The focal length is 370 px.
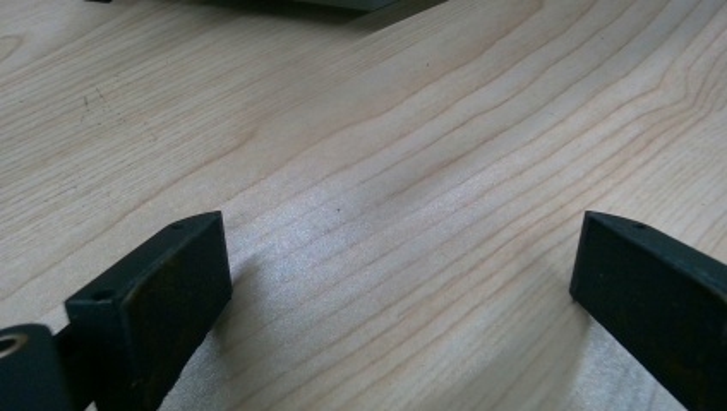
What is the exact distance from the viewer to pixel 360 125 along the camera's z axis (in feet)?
0.415

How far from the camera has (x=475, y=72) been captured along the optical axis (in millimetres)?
137

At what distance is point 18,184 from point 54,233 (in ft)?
0.081

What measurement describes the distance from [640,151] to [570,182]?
0.029 meters

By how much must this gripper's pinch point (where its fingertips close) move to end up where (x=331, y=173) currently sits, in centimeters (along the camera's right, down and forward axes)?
(-2.0, -1.8, 0.4)

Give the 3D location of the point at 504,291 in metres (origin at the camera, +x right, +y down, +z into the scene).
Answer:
(0.038, 0.023, 0.100)

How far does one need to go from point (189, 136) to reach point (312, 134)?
0.136 feet

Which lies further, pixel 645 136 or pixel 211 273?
pixel 645 136

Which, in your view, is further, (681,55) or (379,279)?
(681,55)

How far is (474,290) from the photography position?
100mm

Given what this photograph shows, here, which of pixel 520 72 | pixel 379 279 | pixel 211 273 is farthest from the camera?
pixel 520 72

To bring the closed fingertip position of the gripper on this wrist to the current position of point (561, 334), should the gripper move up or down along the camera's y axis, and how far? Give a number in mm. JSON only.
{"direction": "down", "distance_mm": 26}

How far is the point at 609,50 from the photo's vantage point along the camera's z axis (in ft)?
0.465

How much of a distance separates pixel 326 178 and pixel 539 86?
8.4 centimetres

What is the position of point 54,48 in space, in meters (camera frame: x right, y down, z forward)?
(-0.122, -0.062, 0.146)

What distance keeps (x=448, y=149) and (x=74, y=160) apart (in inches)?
4.80

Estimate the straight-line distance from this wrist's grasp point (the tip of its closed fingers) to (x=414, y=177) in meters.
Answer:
0.017

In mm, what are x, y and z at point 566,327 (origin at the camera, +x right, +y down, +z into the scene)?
(52, 32, 95)

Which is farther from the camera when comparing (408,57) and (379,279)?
(408,57)

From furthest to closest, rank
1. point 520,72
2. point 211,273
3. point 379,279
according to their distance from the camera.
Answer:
point 520,72 > point 379,279 > point 211,273

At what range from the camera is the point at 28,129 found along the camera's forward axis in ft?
0.417

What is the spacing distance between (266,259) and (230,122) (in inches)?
2.07

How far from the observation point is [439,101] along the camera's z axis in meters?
0.130

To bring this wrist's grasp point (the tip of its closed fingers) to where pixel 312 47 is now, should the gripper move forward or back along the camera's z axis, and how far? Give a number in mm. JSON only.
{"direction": "forward", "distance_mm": 31}

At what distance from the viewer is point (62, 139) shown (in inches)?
4.90

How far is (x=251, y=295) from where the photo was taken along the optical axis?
9.6 cm

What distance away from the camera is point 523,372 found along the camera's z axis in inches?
3.58
